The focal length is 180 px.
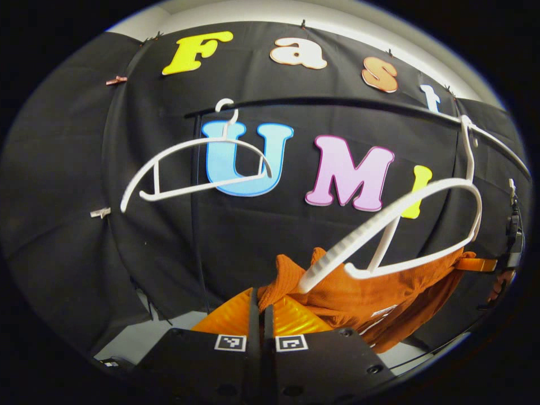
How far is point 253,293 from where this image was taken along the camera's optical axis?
11.3 cm

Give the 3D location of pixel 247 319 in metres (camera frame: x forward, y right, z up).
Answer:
(0.082, -0.012, -0.076)

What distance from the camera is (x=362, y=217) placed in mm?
698

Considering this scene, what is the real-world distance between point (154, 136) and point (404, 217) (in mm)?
1211

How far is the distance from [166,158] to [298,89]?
23.89 inches

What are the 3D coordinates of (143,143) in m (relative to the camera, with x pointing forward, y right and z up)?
(0.583, -0.526, 0.287)

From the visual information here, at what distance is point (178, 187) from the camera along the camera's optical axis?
2.167ft

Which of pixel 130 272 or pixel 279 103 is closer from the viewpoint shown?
pixel 279 103

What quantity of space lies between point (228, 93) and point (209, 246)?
2.401 ft

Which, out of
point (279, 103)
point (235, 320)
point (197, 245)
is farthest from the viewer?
point (197, 245)

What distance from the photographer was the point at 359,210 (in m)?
0.687

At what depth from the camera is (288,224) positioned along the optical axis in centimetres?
70.7

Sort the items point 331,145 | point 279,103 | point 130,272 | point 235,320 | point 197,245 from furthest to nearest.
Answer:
point 130,272 → point 331,145 → point 197,245 → point 279,103 → point 235,320

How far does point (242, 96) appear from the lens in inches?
22.23

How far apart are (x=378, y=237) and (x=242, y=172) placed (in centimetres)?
69.9

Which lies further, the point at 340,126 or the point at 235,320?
the point at 340,126

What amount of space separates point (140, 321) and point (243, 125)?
5.009 feet

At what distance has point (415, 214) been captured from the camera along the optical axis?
0.704 metres

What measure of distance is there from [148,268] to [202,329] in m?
1.012

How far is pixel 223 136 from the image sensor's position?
31.8 centimetres

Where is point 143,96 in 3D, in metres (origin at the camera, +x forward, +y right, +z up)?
(0.505, -0.547, 0.538)

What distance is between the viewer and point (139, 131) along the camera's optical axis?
0.562 m
